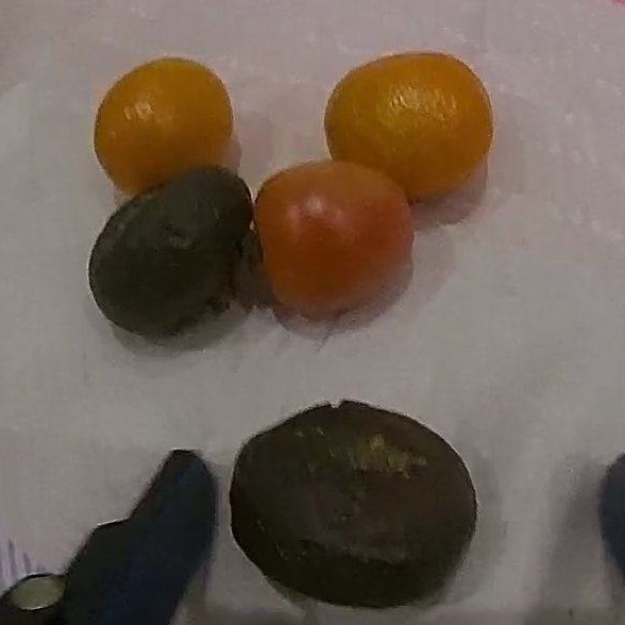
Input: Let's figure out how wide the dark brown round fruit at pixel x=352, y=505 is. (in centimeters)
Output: I'd put it at 3.8 centimeters.
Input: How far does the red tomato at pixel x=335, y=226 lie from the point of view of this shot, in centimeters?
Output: It's about 12.6 centimeters away.
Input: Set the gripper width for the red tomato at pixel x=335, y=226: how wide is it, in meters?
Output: 0.031 meters, roughly.
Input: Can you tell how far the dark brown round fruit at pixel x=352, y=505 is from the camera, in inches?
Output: I'd estimate 3.5 inches.
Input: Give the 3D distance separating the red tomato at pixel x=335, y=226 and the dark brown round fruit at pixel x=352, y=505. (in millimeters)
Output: It's about 57 millimeters.
